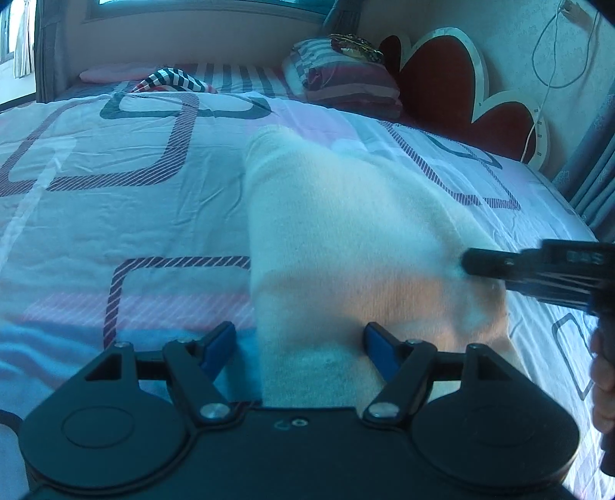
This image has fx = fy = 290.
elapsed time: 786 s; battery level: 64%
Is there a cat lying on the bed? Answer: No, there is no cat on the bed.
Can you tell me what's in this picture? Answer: A pale cream piece of fabric lies on a bed with a patterned sheet, with black gripper parts in the foreground and pillows, a red headboard and curtains behind.
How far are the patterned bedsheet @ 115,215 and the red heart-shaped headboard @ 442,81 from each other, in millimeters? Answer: I'd say 1519 mm.
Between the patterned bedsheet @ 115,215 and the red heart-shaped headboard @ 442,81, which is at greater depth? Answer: The red heart-shaped headboard is further away.
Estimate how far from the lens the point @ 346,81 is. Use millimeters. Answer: Around 1122 mm.
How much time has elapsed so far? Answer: 786 s
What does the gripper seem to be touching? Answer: It seems to be touching a pale cream piece of fabric.
